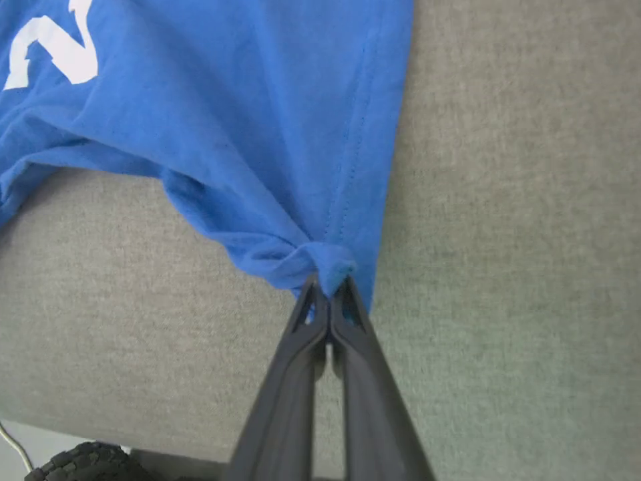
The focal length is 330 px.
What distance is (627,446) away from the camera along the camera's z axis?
9.8 cm

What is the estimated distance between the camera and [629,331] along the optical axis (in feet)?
0.320

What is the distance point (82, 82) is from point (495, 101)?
187 millimetres

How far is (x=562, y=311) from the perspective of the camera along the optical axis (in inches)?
4.08

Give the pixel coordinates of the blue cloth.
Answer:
(278,133)

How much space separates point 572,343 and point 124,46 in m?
0.204

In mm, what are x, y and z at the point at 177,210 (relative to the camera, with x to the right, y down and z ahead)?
(-59, -12, 136)

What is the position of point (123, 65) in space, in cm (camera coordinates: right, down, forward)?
(-8.2, -7.3, 13.6)

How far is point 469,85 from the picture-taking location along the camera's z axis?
0.115 metres

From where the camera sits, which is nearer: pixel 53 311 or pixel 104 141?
pixel 104 141

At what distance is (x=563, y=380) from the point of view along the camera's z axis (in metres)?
0.103

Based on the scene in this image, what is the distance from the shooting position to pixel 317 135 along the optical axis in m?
0.124

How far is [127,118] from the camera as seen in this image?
13.6 centimetres

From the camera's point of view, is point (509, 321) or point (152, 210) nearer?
point (509, 321)

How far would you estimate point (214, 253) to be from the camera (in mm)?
144

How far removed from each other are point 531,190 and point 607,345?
2.15 inches

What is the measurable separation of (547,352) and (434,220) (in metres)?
0.057

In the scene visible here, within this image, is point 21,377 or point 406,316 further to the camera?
point 21,377
